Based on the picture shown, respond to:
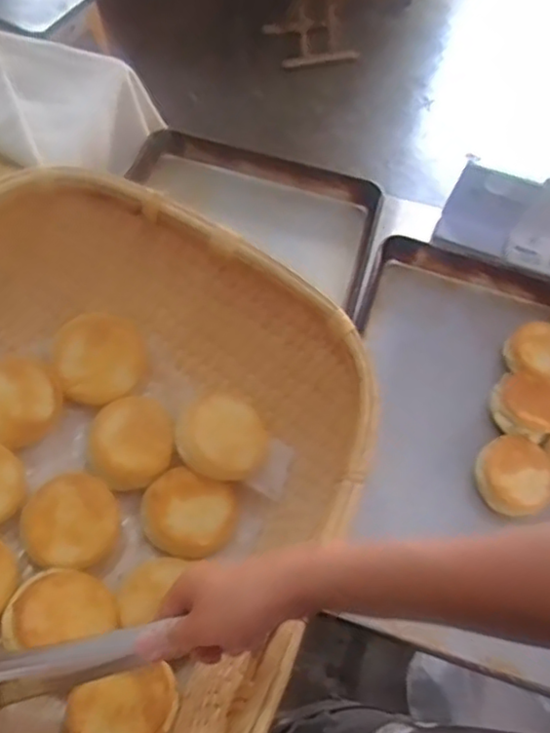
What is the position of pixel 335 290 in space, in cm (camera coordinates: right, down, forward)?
(10.0, -12.4, 113.5)

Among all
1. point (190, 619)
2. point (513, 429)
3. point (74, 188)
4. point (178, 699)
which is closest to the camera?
point (190, 619)

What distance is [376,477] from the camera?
878 millimetres

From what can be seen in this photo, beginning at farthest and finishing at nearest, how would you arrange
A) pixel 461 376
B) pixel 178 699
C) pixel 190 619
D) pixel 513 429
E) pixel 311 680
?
pixel 311 680, pixel 461 376, pixel 513 429, pixel 178 699, pixel 190 619

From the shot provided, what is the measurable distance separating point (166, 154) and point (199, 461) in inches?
25.29

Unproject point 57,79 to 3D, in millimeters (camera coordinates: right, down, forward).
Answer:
(-344, -445, 1040)

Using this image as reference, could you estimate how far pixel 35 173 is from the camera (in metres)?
0.637

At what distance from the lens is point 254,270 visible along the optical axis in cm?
70.8

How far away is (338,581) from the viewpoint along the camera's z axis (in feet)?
1.426

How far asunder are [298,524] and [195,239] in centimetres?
32.2

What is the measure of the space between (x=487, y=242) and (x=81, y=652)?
0.955 meters

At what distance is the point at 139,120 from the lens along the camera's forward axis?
1.113 metres

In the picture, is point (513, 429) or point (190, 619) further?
point (513, 429)

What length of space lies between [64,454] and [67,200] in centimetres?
27.3

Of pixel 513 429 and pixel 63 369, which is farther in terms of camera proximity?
pixel 513 429

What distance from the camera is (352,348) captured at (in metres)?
0.697

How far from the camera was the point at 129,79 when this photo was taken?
3.576 feet

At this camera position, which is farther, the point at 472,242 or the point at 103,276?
the point at 472,242

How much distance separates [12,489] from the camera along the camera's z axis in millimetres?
635

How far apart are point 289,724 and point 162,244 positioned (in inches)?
19.14

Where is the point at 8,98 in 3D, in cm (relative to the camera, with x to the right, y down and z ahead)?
(-40.7, -40.3, 100.1)

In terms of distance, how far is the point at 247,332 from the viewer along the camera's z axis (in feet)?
2.439

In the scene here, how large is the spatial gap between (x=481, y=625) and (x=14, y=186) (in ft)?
1.823
